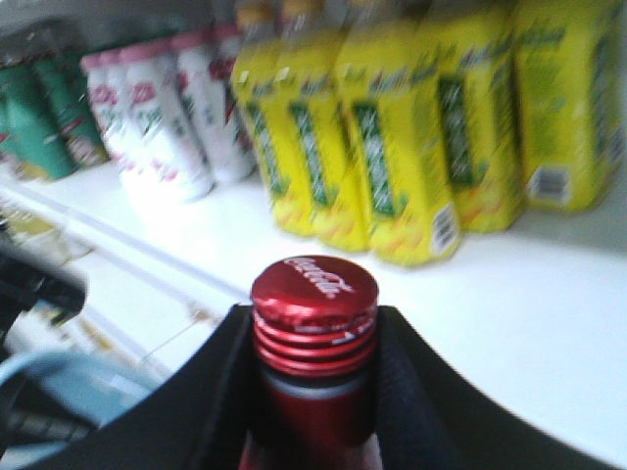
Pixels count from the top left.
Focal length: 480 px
**Question:** By what amount is pixel (x=298, y=165) deeper than pixel (x=20, y=266)?
**Answer:** around 10.6 centimeters

**Question:** Would you say pixel (x=576, y=111) is behind pixel (x=164, y=93), depth-wise, from the camera's view?
**Answer:** no

**Question:** what is distance between pixel (x=417, y=43) and pixel (x=20, y=266)
**Answer:** around 29.7 centimeters

